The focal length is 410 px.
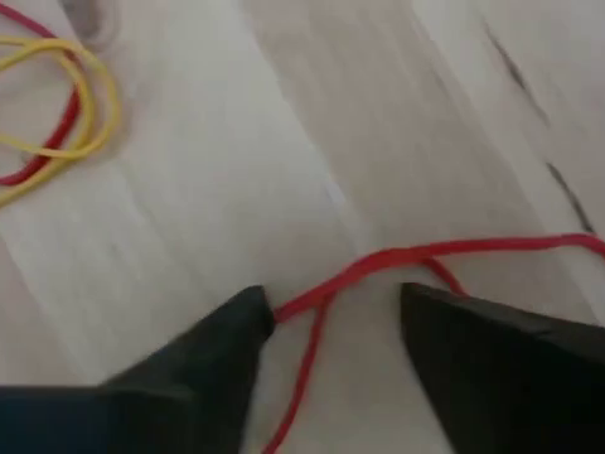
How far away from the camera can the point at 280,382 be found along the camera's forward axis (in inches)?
3.92

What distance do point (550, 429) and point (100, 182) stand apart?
0.101 metres

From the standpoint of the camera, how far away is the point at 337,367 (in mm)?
100

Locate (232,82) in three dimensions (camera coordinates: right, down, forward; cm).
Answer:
(-1.8, -3.6, 10.2)

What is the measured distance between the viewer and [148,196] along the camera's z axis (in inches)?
3.95

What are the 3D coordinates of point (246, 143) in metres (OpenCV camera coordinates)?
(-0.014, -0.021, 0.101)

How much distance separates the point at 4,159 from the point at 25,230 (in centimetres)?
1.9

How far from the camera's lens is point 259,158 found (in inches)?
3.99

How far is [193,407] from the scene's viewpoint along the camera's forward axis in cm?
5.9

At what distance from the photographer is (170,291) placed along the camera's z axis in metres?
0.100

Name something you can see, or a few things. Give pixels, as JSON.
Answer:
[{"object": "red rubber band", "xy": [440, 266]}]

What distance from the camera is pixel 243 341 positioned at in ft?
0.274

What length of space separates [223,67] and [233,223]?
0.039 meters

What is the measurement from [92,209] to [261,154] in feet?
0.145

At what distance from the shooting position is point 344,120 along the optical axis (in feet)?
0.335
